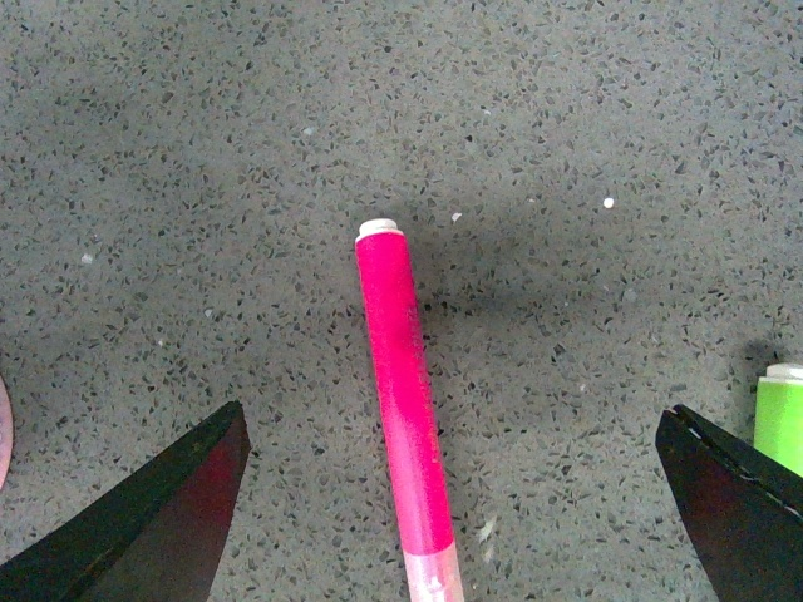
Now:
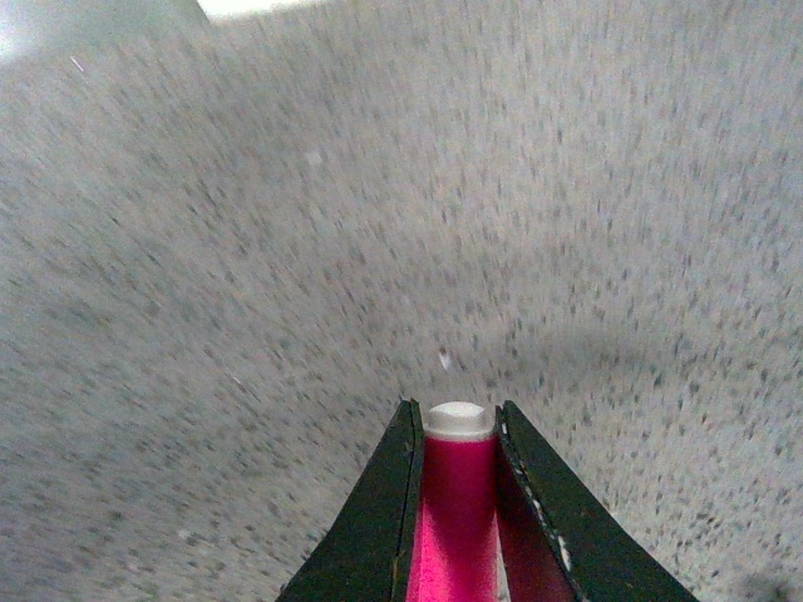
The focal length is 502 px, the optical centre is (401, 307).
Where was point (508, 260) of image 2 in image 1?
[537, 51]
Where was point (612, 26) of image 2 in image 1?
out of view
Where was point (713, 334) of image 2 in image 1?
[736, 123]
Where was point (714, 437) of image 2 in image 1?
[730, 218]
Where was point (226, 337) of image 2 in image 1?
[247, 127]
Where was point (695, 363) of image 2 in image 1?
[717, 150]
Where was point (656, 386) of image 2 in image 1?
[678, 172]
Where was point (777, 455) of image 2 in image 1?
[787, 234]
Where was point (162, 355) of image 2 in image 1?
[181, 146]
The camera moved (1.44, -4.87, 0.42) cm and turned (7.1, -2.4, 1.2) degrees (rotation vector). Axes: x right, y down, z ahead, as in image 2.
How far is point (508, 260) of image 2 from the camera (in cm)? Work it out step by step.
In image 1: (537, 51)
Lens distortion: small
Without the rotation = (537, 51) rotated by (-7.1, 2.4, -1.2) degrees = (547, 120)
Disparity in y = 120 - 260 = -140 px
Pixels from centre = 120 - 307 = -187 px
Depth = (focal length * move down - pixels from centre * move ahead) / disparity = (502 * (-4.87) - (-187) * 0.42) / (-140) = (-2444.74 - (-78.54)) / (-140) = -2366.2 / (-140) = 16.9 cm
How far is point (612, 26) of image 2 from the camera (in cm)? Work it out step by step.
In image 1: out of view, so can't triangulate
Depth ≈ 18.0 cm
